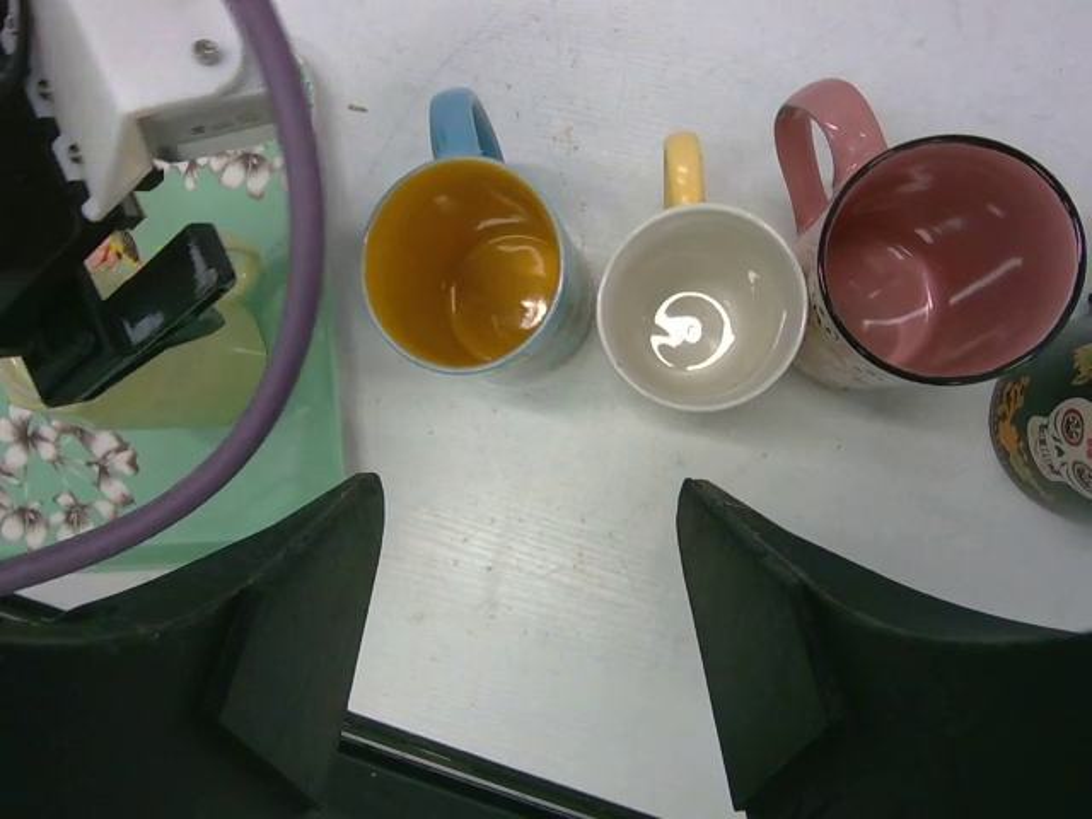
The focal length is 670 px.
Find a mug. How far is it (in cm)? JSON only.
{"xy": [703, 294], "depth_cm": 35.4}
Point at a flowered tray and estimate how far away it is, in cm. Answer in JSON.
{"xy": [70, 476], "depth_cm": 41.7}
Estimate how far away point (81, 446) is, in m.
0.415
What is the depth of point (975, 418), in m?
0.334
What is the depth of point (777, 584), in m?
0.090
